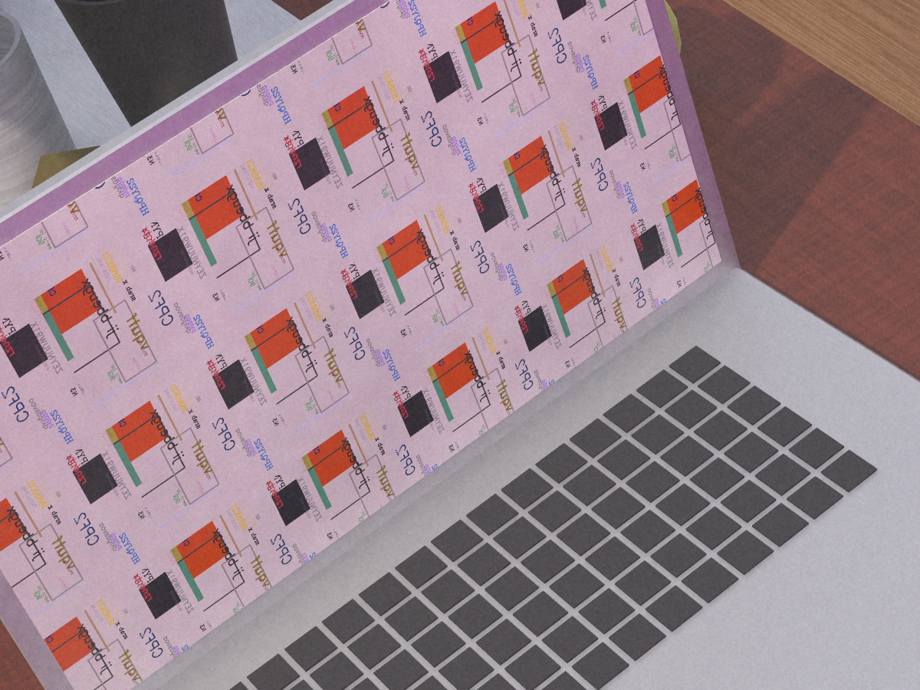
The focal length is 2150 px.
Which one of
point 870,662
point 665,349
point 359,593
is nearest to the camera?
point 870,662

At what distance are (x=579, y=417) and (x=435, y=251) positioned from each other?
109 mm

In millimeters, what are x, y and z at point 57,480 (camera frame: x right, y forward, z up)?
(-152, 810, -51)

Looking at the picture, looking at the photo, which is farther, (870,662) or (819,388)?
(819,388)

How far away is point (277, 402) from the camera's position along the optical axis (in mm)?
854

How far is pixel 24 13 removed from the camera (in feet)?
4.233

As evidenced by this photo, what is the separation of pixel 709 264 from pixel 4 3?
0.545 metres

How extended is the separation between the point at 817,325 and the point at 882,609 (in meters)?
0.160

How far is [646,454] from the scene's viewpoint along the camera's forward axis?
903 millimetres

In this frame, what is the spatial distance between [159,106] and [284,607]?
33.1 cm

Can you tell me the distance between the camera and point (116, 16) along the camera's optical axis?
3.486 ft

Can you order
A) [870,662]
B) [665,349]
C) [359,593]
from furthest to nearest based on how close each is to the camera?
[665,349]
[359,593]
[870,662]

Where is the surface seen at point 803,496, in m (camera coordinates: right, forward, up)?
(0.139, 0.865, -0.061)

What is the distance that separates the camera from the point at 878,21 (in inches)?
85.07

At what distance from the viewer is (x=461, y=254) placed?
2.885ft

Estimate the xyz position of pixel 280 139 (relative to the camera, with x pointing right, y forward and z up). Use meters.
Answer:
(-0.068, 0.809, 0.077)

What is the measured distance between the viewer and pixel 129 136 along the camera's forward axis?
77.5 centimetres

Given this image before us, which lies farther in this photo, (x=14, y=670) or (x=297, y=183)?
(x=14, y=670)

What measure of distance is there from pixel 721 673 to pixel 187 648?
0.219m

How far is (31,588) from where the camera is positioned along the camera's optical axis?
82.1cm

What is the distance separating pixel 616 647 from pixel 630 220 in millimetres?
194

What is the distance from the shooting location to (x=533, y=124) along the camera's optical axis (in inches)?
34.45
